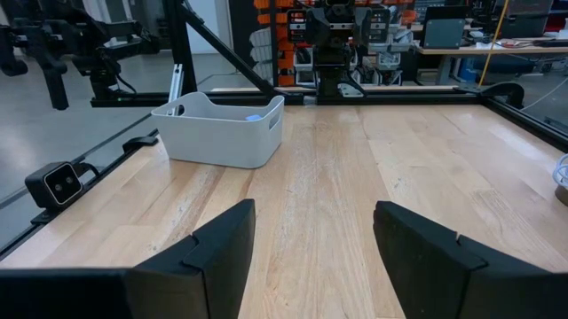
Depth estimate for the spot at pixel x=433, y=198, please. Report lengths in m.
Around 0.373 metres
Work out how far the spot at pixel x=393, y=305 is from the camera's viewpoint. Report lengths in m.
Around 0.239 metres
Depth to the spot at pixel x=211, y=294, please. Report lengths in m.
Around 0.064 metres
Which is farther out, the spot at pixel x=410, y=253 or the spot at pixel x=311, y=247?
The spot at pixel x=311, y=247
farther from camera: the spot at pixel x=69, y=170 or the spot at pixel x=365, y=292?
The spot at pixel x=69, y=170
